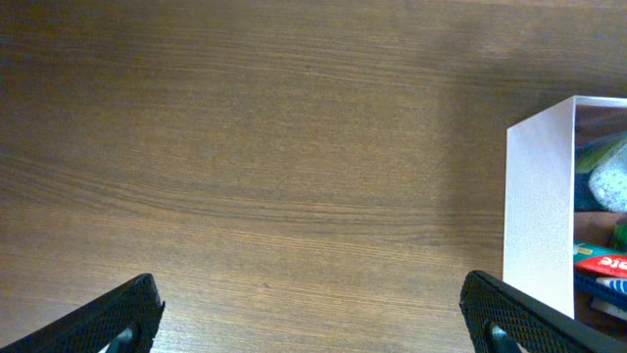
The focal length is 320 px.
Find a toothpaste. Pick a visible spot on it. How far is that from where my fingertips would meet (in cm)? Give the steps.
Where the fingertips would meet: pixel (311, 290), depth ≈ 9.5 cm
Toothpaste: pixel (600, 260), depth ≈ 28.6 cm
Ahead = object depth − fingertip depth = 28.6 − 9.5 = 19.1 cm
Right of the fingertips ≈ 26.0 cm
Down from the fingertips ≈ 4.2 cm
Distance = √(ahead² + right² + down²) = √(19.1² + 26.0² + 4.2²) = 32.5 cm
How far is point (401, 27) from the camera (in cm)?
36.4
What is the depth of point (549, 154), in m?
0.264
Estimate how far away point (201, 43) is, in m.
0.378
